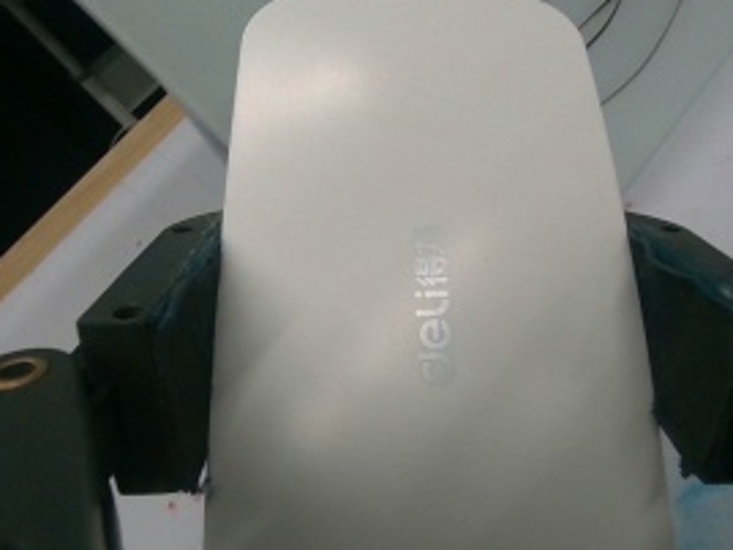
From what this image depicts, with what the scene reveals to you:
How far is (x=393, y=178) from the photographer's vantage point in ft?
0.305

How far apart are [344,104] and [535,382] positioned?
53mm

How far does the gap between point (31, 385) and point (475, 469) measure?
0.058m

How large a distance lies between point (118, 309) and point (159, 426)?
0.015m

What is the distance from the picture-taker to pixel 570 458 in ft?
0.277

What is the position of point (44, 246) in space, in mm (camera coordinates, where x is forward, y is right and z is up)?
(415, -221, 19)

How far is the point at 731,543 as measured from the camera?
0.140 meters

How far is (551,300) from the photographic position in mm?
87

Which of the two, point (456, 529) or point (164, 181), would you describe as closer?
point (456, 529)

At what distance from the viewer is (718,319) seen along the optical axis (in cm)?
6.8

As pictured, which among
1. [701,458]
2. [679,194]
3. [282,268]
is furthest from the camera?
[679,194]

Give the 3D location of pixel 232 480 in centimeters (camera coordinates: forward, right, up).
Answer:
(8.4, -1.9, -2.9)

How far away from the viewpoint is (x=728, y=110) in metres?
0.211

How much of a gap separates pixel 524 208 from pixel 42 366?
68 millimetres

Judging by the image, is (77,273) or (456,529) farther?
(77,273)

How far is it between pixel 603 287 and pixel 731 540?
10.0cm

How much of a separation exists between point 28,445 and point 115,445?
0.017m

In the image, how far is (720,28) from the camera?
8.98 inches

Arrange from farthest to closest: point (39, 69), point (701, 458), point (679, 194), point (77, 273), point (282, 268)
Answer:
point (39, 69) > point (77, 273) > point (679, 194) > point (282, 268) > point (701, 458)

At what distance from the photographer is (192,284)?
0.268 feet

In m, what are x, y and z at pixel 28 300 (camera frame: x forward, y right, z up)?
(0.370, -0.207, -0.016)

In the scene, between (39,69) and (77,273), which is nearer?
(77,273)

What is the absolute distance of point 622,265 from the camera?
8.8 cm
